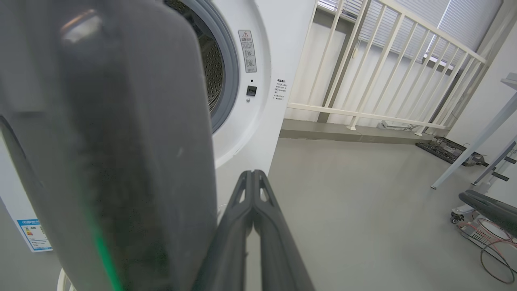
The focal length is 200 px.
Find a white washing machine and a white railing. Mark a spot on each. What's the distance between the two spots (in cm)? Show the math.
White washing machine: at (250, 30), depth ≈ 38.4 cm
White railing: at (422, 98), depth ≈ 185.2 cm
Gap across the image ≈ 161.2 cm
Depth gap = 185.2 − 38.4 = 146.8 cm
Straight-line distance = √(gap across the image² + depth gap²) = √(161.2² + 146.8²) = 218.0 cm
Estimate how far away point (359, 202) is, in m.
0.931
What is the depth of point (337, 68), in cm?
148.8
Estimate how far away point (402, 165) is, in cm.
141.8
